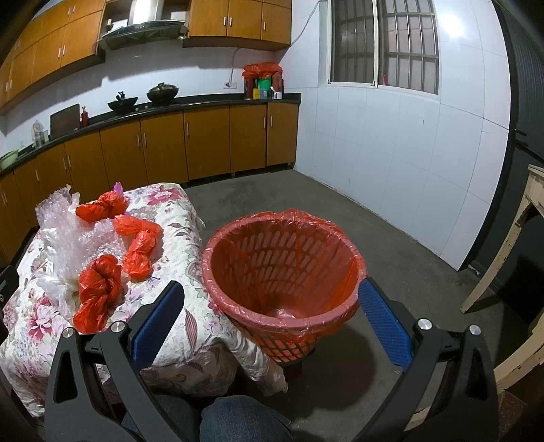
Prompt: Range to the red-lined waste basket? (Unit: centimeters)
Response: 51.1

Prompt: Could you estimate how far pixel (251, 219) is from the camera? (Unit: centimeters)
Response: 45.4

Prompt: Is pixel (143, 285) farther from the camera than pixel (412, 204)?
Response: no

